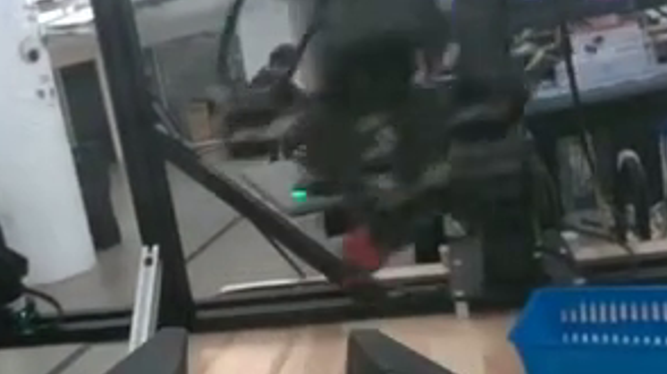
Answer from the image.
**What distance is the spot at (51, 341) from the camera at?**
About 84.5 centimeters.

**What is the distance between the spot at (191, 150) and the spot at (148, 261), measured point to point?**
About 13.1 centimeters.

**Is the gap between the camera and the spot at (10, 187) smaller than 900 centimeters?**
Yes.

**Depth estimate for the spot at (51, 94), please.**
About 383.2 centimeters.

**How far does the camera sit from the spot at (207, 329)?**
About 81.6 centimeters.

**Using depth, how far is the spot at (162, 19) from the spot at (10, 187)?**
About 134.2 centimeters.

**Which is nearer to the camera, would you say: the spot at (162, 19) or the spot at (148, 261)?**
The spot at (148, 261).

